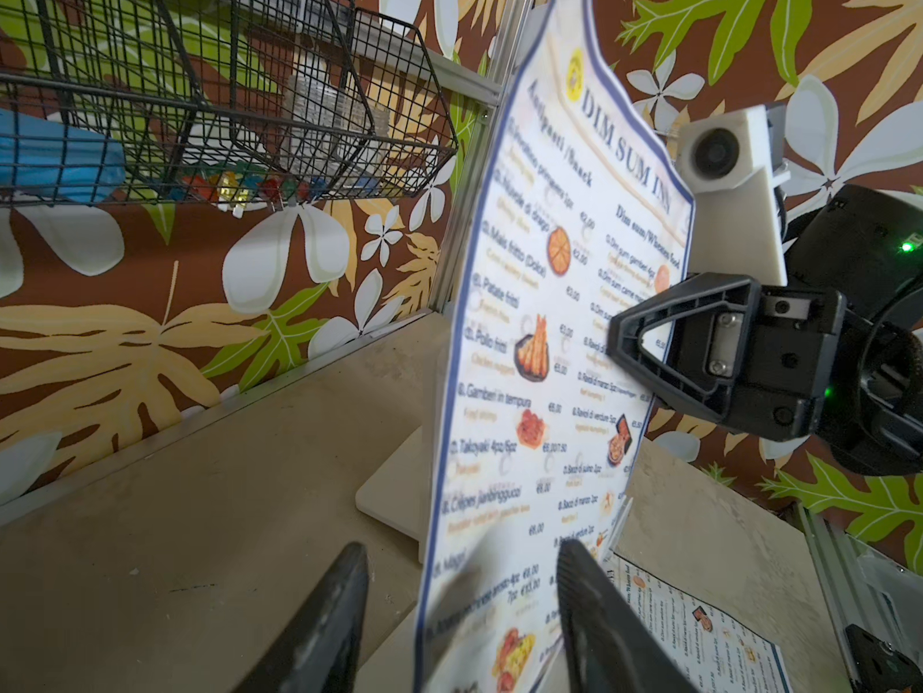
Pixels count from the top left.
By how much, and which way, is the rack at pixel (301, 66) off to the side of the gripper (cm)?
15.7cm left
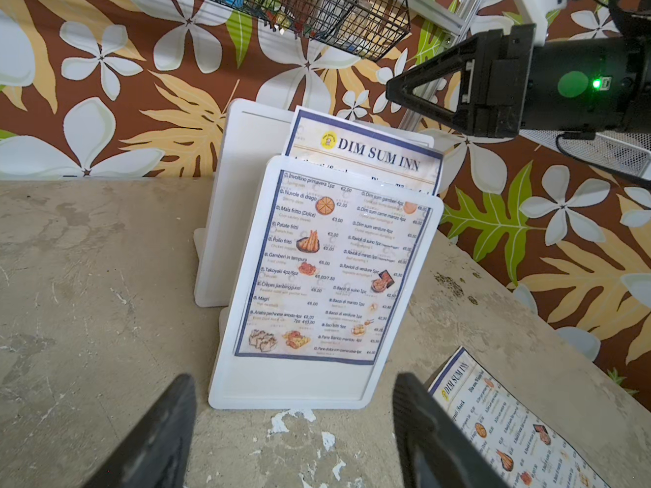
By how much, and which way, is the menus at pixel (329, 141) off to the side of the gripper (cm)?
2.3cm right
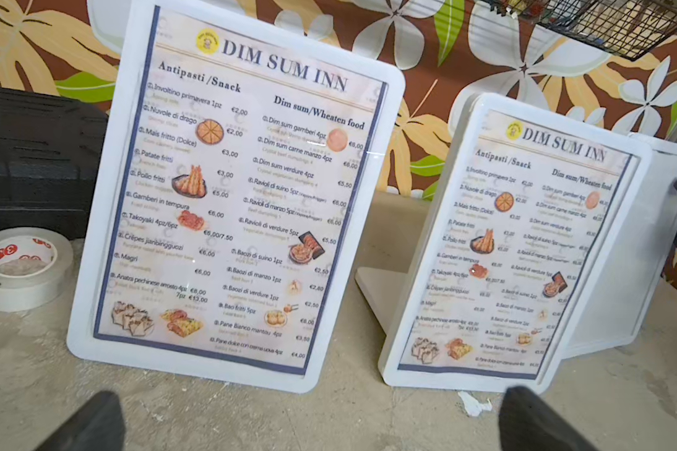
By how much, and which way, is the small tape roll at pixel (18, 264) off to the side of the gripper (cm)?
21.8cm left
